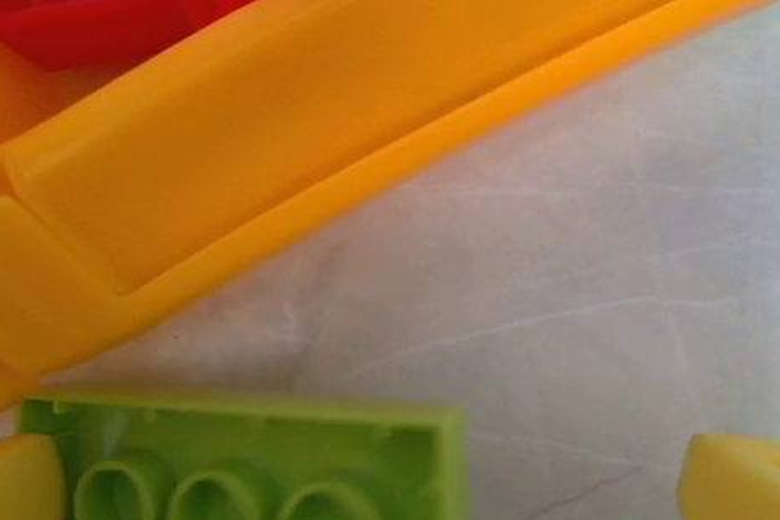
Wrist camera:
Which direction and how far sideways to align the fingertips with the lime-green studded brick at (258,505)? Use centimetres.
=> Should be 1.4 cm left.
